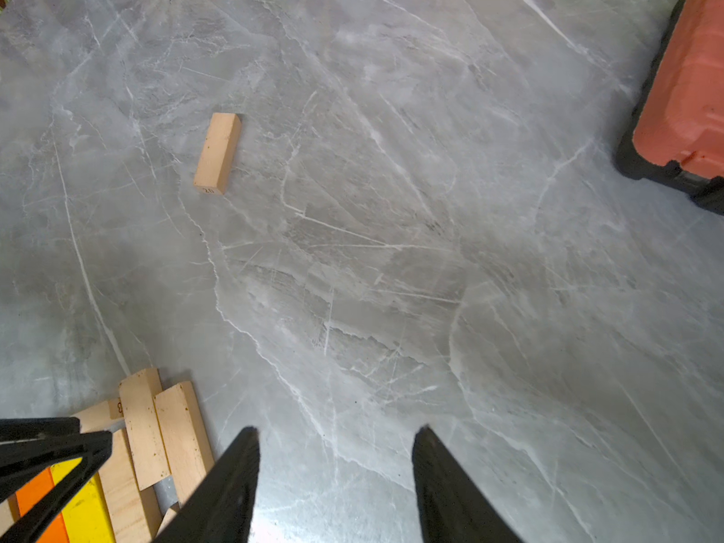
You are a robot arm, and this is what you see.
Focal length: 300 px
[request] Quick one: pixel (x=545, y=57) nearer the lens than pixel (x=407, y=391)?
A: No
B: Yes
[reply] A
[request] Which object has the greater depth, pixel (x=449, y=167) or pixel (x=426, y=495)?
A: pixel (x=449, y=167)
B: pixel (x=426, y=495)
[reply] A
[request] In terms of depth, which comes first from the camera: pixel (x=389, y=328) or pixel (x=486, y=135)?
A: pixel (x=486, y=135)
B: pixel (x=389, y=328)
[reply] B
